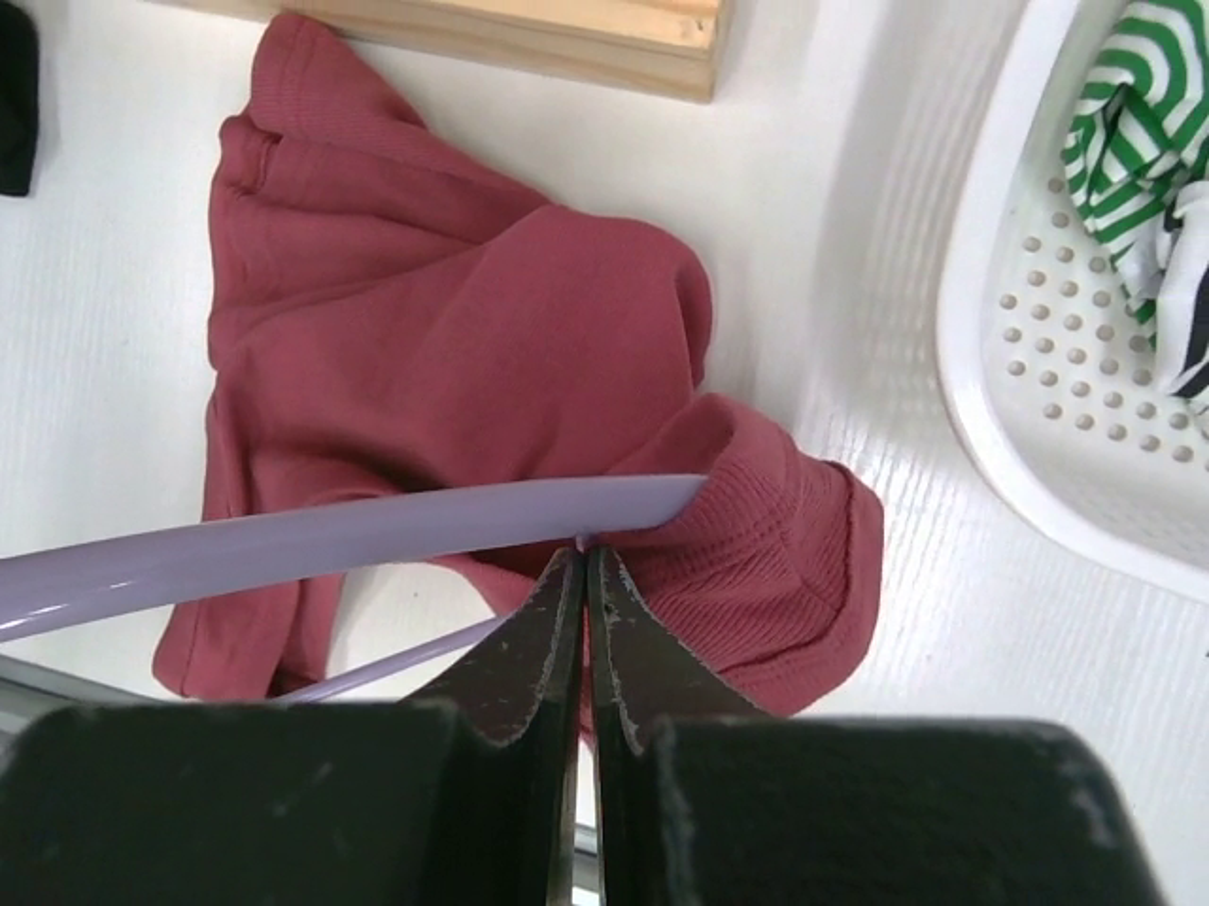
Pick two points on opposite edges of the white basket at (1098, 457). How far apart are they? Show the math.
Physical size ≈ 13.3 cm
Edges: (1005, 60), (1105, 563)
Size in pixels = sqrt((1105 - 1005)^2 + (563 - 60)^2) = 513 px
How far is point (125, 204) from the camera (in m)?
0.317
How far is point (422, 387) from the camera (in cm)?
25.9
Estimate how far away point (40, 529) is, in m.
0.346
